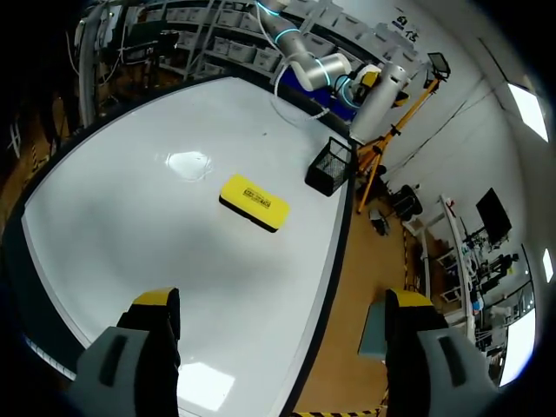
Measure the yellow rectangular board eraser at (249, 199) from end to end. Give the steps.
Physical size ≈ 10.9 cm
Edges: (224, 185), (284, 220)
Size in pixels = √((284 − 224)² + (220 − 185)²) = 69 px
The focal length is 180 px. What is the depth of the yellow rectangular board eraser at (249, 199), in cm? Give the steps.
Distance from the camera = focal length × physical size ÷ size in pixels = 180 × 10.9 ÷ 69 = 28.4 cm
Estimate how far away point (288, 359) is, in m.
0.192
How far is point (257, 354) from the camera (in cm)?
18.2
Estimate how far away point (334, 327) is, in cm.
103.6
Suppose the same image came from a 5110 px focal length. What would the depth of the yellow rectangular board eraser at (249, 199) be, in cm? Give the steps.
Distance from the camera = focal length × physical size ÷ size in pixels = 5110 × 10.9 ÷ 69 = 807.2 cm
